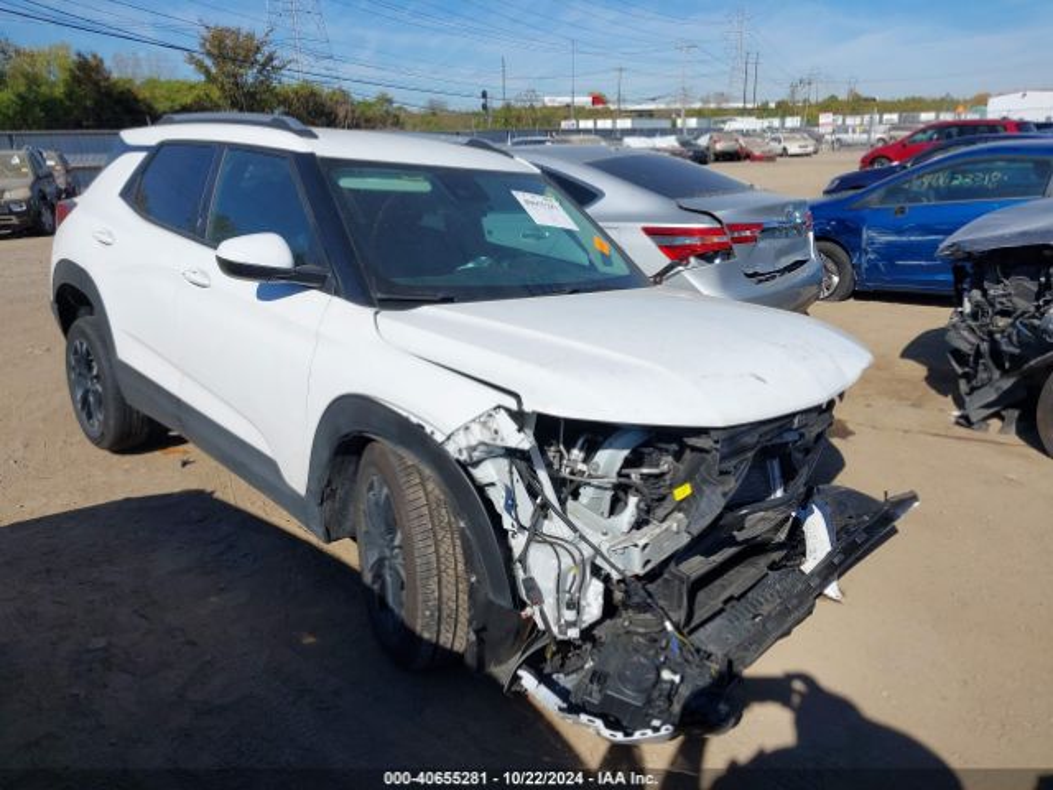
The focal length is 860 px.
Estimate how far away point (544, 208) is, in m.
4.12
